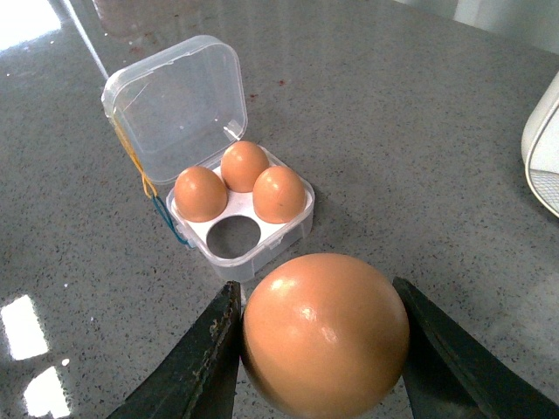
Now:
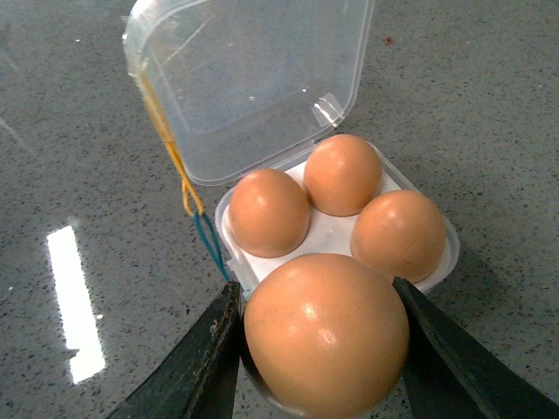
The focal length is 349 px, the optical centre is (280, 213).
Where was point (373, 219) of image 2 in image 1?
[259, 185]
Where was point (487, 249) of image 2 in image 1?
[346, 202]
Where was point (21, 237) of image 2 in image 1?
[23, 247]
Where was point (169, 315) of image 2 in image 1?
[142, 276]
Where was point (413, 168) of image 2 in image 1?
[299, 162]
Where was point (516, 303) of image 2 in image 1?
[363, 229]
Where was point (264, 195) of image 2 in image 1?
[195, 183]
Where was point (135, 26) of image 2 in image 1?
[108, 92]
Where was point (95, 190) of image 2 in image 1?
[77, 208]
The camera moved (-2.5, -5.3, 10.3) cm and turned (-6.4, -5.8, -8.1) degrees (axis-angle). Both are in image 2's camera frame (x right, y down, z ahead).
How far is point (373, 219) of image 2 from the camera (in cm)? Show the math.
Match in image 1: (259, 185)
Lens distortion: small
Without the rotation = (259, 185) rotated by (6.4, 5.8, 8.1) degrees = (301, 145)
Shift in y = 145 - 219 = -74 px
Pixels from centre = 145 - 213 = -68 px
Depth = (focal length · move down - pixels from centre · move ahead) / shift = (349 · (-5.3) - (-68) · 10.3) / (-74) = (-1849.7 - (-700.4)) / (-74) = -1149.3 / (-74) = 15.5 cm
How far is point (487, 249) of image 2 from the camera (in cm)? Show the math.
Match in image 1: (346, 202)
Lens distortion: small
Without the rotation = (346, 202) rotated by (6.4, 5.8, 8.1) degrees = (388, 174)
Shift in x = 388 - 487 = -99 px
Pixels from centre = 388 - 280 = 108 px
Depth = (focal length · move right - pixels from centre · move ahead) / shift = (349 · (-2.5) - 108 · 10.3) / (-99) = (-872.5 - 1112.4) / (-99) = -1984.9 / (-99) = 20.0 cm
